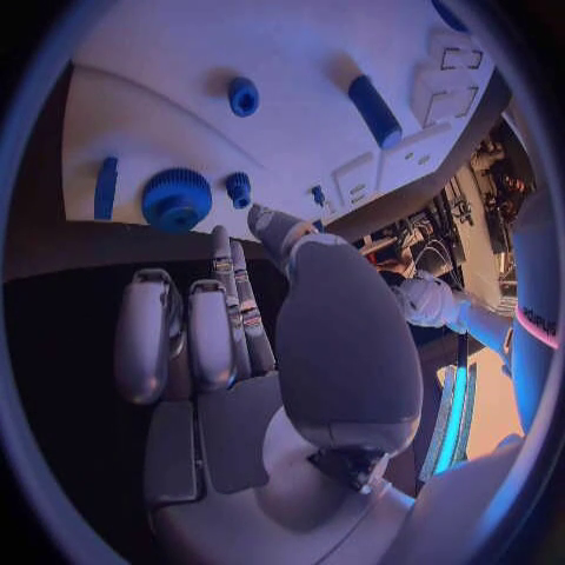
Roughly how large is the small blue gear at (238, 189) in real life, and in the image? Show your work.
True size ≈ 2.7 cm
Edge pixels: (238, 172), (238, 208)
Size in pixels = 208 - 172 = 36 px
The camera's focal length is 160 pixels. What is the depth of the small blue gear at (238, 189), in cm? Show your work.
Distance from the camera = focal length × true size / size in pixels = 160 × 2.7 / 36 = 12.0 cm
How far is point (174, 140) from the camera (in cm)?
7.2
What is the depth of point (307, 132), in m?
0.104
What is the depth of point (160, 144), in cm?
6.9
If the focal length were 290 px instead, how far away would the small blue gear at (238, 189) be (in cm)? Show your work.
Distance from the camera = focal length × true size / size in pixels = 290 × 2.7 / 36 = 21.8 cm
